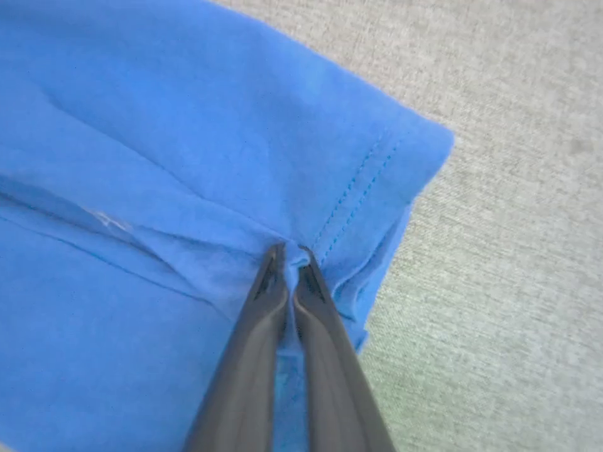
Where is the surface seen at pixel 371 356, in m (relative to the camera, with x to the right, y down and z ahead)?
(0.023, 0.044, 0.106)

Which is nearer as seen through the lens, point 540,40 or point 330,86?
point 330,86

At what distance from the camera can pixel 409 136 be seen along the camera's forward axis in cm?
9.7

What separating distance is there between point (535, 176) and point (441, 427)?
94 mm

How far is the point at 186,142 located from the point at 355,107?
5.6 centimetres

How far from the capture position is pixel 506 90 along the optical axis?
4.69 inches

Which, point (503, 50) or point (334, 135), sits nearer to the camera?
point (334, 135)

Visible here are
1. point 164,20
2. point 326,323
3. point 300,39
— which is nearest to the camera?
point 326,323

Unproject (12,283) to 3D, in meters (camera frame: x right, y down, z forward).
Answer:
(-0.096, 0.019, 0.094)

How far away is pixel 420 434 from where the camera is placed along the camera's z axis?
0.105m

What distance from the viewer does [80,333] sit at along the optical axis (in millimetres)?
95

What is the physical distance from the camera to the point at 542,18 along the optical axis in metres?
0.126

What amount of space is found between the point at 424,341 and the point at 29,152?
14.4 cm

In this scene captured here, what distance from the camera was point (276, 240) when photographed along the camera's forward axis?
99 mm

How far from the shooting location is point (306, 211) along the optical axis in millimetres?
100

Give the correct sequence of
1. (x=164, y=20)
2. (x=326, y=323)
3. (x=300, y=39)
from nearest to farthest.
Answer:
(x=326, y=323) < (x=164, y=20) < (x=300, y=39)

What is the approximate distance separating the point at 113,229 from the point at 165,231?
0.018 metres

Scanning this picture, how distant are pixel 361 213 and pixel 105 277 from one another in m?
0.085

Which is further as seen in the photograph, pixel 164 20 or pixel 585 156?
pixel 585 156

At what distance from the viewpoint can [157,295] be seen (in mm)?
97

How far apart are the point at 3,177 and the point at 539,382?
19.3 centimetres

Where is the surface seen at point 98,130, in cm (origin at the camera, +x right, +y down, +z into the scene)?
(-6.8, -3.2, 9.8)

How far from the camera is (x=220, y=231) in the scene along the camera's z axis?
9.7 centimetres
